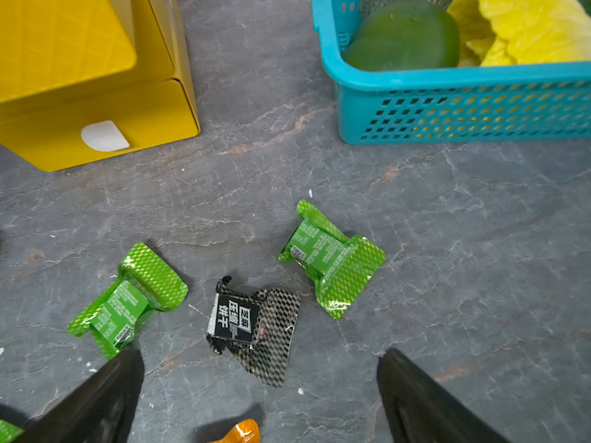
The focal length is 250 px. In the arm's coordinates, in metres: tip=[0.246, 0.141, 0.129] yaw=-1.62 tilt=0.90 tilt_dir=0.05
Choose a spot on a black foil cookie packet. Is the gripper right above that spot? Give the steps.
Black foil cookie packet: pixel (249, 325)
Spot straight below the gripper: (278, 351)
Offset right in the image: about -0.022 m
Offset up in the image: about 0.018 m
Image right, in the arm's axes = (cos(yaw), sin(yaw)) = (cos(-1.62), sin(-1.62)) = (-0.049, -0.999)
Image up, in the arm's axes = (-sin(yaw), cos(yaw)) = (0.999, -0.049)
Move = offset right * image right + offset up * image up = -0.022 * (-0.049, -0.999) + 0.018 * (0.999, -0.049) = (0.019, 0.021) m
Target = tip + move = (0.246, 0.141) + (0.019, 0.021) = (0.265, 0.162) m
Distance to move = sqrt(0.019^2 + 0.021^2) = 0.028 m
Lined up (within 0.02 m)? 0.028 >= 0.02, so no
